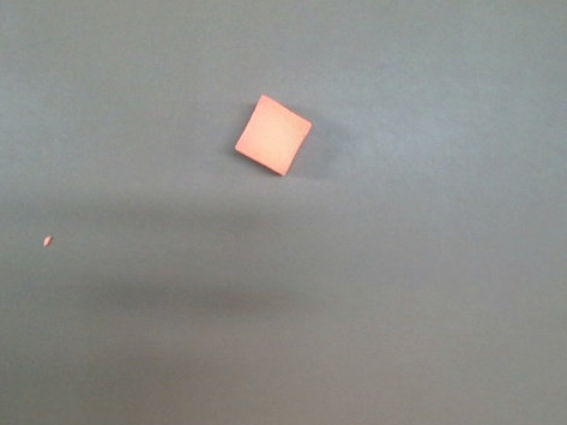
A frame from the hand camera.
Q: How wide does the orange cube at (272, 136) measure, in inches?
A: 2.4 in
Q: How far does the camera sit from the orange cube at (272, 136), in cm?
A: 50.1 cm
